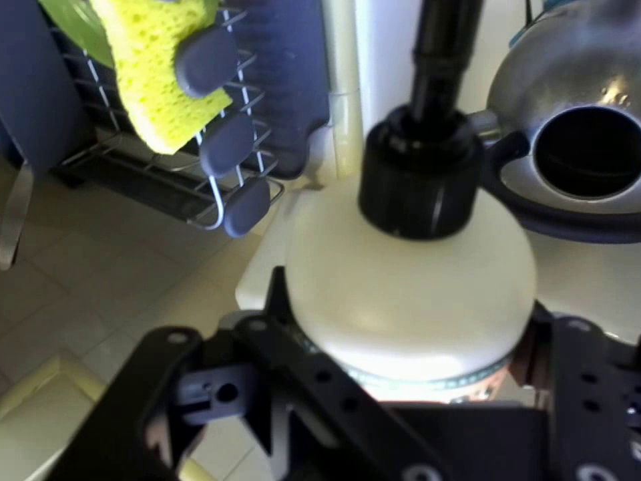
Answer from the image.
Q: Report the depth value at the spot at pixel (381, 184). (Unit: mm)
A: 116 mm or so.
Q: What's the camera depth reading for the spot at pixel (316, 130), in mm?
A: Roughly 451 mm.
Q: Not the pixel distance, the real one: how far is the bottle at pixel (412, 288) from the spot at pixel (633, 408), in mm? Write "NOT_FOUND" for anything that's not in the picture.
A: About 58 mm apart.
